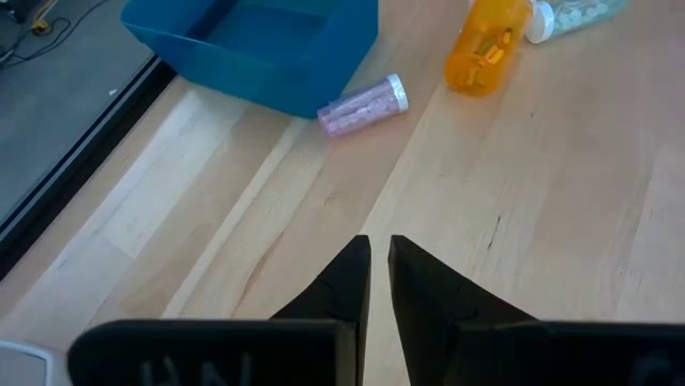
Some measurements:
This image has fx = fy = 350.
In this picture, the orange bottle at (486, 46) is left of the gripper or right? Aligning the TCP with the orange bottle at (486, 46) requires a shift to the right.
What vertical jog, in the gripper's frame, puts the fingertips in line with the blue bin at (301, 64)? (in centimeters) The TCP, moving up or down in the gripper frame to center on the blue bin at (301, 64), needs to go 5.9 cm up.
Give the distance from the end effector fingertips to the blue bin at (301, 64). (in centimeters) Measured from the fingertips, the blue bin at (301, 64) is 15.0 cm away.
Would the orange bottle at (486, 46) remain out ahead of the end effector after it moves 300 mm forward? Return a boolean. False
